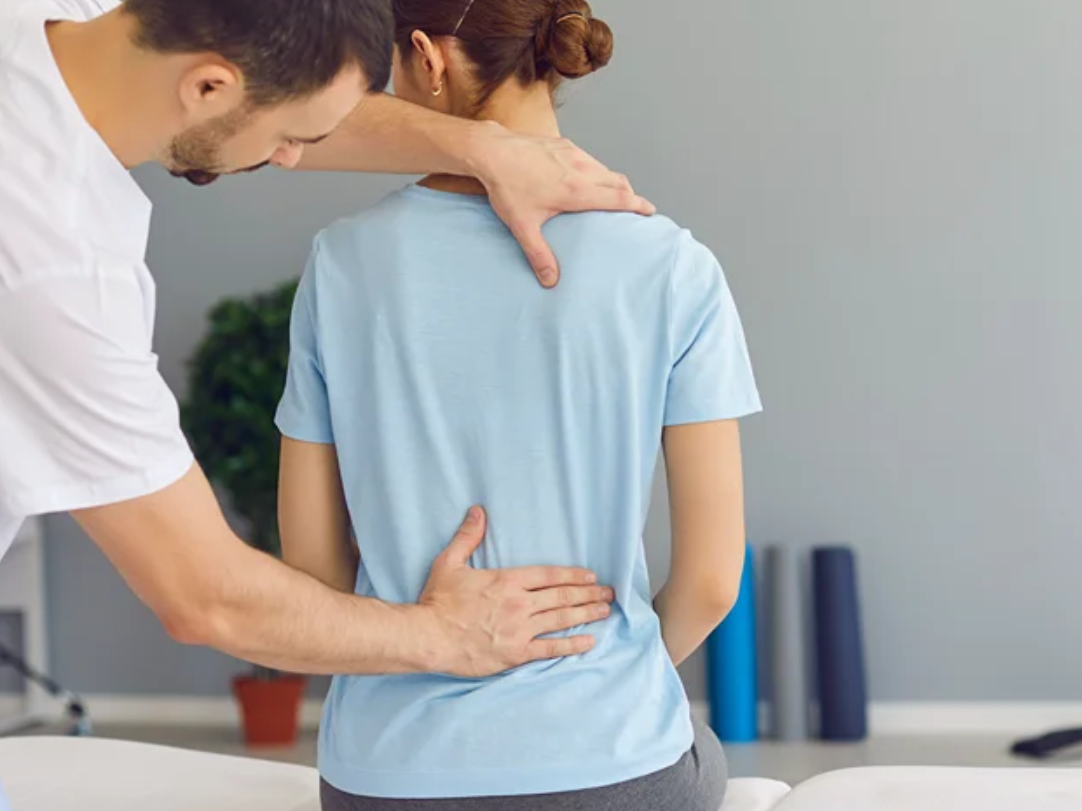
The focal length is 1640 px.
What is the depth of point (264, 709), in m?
4.250
